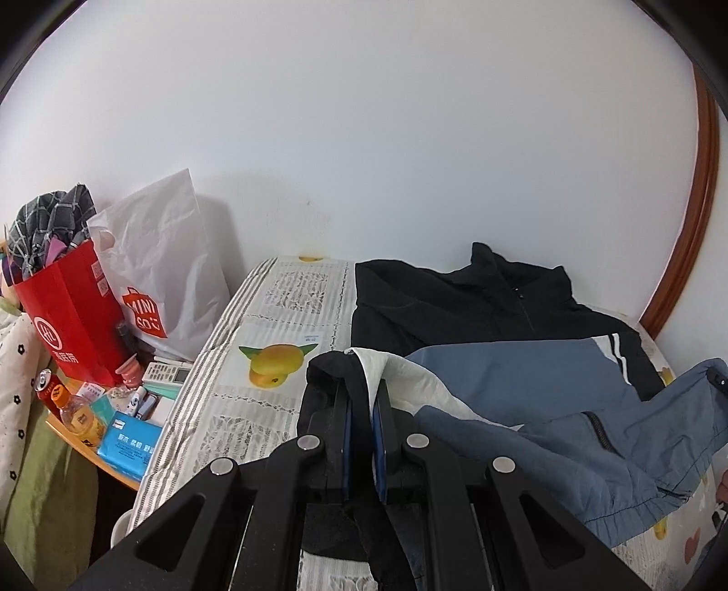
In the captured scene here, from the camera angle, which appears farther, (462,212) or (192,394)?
(462,212)

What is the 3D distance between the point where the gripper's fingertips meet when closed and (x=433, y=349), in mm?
151

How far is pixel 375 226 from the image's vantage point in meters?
0.417

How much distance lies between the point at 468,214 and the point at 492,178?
0.233 ft

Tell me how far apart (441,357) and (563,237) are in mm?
368

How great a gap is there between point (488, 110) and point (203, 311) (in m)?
0.541

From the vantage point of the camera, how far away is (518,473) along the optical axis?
0.060m

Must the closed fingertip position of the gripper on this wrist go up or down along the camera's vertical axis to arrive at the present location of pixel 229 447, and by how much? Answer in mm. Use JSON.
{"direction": "down", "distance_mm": 77}

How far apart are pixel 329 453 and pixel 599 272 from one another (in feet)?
2.076

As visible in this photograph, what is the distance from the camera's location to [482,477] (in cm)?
6.6

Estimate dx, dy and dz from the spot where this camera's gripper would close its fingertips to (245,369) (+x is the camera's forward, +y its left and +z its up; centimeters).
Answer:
(13.4, 11.5, -2.0)

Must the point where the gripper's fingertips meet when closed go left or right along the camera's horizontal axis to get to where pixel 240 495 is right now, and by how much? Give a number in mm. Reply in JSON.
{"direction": "left", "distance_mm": 33}

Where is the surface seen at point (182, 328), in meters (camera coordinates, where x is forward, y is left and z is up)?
(0.397, 0.293, -0.022)

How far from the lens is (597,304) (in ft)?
1.540

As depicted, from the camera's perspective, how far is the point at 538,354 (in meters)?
0.285

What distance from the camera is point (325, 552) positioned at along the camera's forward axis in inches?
5.74

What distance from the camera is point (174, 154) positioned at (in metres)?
0.338

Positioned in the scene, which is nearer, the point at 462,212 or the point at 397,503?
the point at 397,503

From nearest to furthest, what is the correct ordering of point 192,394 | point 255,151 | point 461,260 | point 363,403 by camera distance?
point 363,403
point 192,394
point 255,151
point 461,260

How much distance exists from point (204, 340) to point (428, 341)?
0.358m

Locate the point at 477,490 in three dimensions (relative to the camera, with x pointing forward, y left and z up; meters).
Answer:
(0.063, -0.033, -0.050)

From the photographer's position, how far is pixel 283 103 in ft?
0.990

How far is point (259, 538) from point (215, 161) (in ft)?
1.553

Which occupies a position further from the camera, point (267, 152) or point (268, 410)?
point (267, 152)

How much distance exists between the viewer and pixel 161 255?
12.96 inches

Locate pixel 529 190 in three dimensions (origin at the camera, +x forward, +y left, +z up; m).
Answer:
(0.355, -0.272, 0.200)

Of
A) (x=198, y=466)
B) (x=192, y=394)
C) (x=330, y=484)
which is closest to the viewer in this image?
(x=330, y=484)
